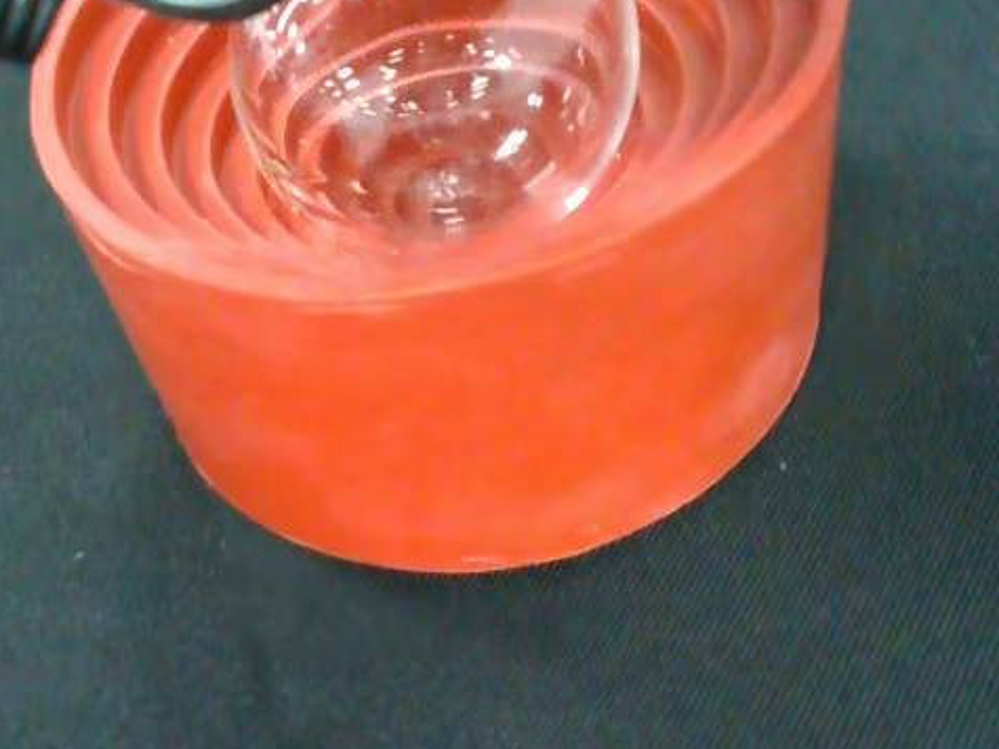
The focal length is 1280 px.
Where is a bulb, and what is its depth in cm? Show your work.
Pixel: (436, 91)
Edges: (232, 48), (638, 48)
Size in pixels = 638 - 232 = 406 px
Real size ≈ 4.8 cm
Depth = focal length × real size / size in pixels = 1280 × 4.8 / 406 = 15.1 cm
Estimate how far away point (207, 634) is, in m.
0.160
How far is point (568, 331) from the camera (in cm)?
12.6
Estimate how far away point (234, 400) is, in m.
0.142
